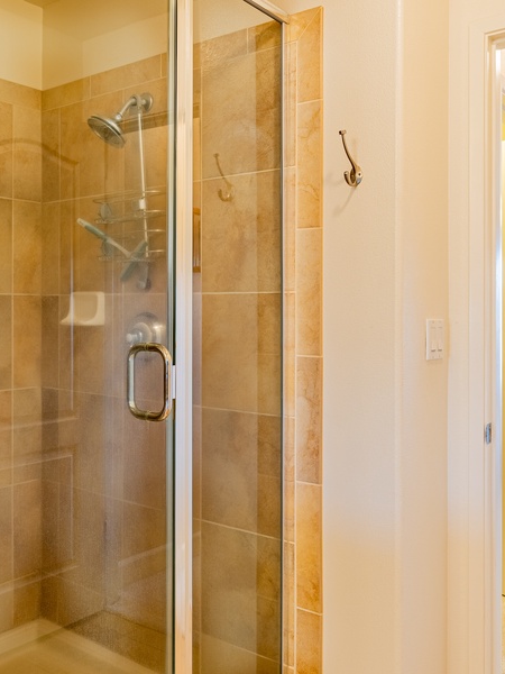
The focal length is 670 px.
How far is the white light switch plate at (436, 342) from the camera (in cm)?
195.0
